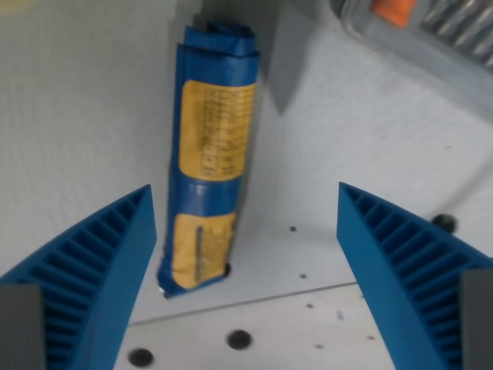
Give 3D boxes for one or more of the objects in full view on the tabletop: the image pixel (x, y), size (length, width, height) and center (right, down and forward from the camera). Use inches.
- blue rolled plastic packet: [217, 67]; [5.8, 1.5, 1.2]; [-0.9, -0.4, 9.9] in

